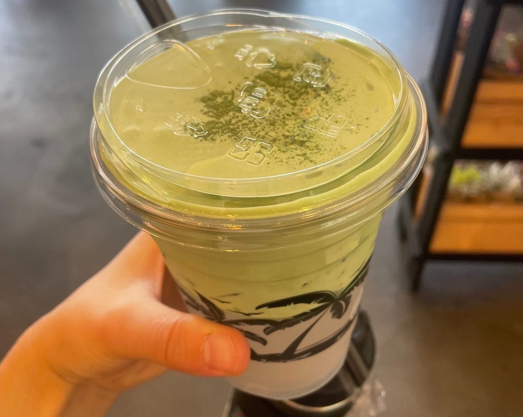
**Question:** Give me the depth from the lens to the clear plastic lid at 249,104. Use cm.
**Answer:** 20.2 cm from the camera.

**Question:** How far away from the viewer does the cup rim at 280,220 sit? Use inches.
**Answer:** Around 6.9 in.

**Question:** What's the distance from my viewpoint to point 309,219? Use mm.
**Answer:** Close to 177 mm.

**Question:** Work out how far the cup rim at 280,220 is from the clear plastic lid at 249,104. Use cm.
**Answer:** Roughly 4.5 cm.

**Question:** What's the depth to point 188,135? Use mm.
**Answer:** 194 mm or so.

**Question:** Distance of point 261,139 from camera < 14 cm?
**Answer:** No

